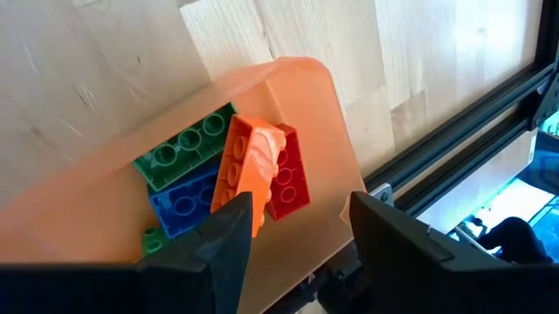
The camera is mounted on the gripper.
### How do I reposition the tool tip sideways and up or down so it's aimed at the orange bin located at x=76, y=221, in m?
Approximately 0.132 metres to the left and 0.039 metres down.

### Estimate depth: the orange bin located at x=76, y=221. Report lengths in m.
The orange bin located at x=76, y=221 sits about 0.167 metres away.

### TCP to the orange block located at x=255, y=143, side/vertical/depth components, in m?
It needs 0.023 metres to the left, 0.011 metres up and 0.042 metres forward.

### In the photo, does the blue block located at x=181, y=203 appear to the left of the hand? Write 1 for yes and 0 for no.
1

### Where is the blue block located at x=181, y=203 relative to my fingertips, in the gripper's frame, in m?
In gripper coordinates, the offset from the fingertips to the blue block located at x=181, y=203 is 0.070 metres to the left, 0.031 metres down and 0.054 metres forward.

